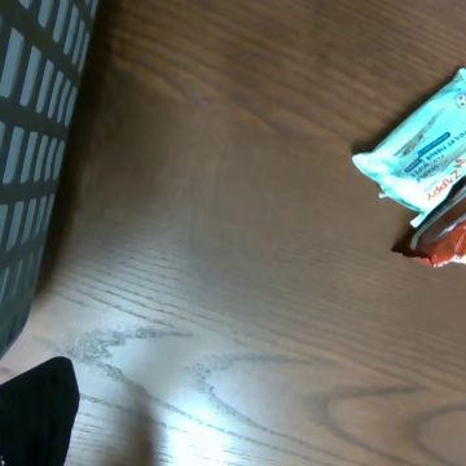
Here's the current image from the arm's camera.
Query: how far is the teal packet off the gripper centerline, left or right? Use a full sentence.
Result: The horizontal offset in the image from the tool tip to the teal packet is 5.8 in to the right.
Query: what's the forward distance to the teal packet from the fingertips along the gripper's pointing direction
Use a full sentence.
Result: Along the tool axis, the teal packet sits beyond the tool tip by 10.6 in.
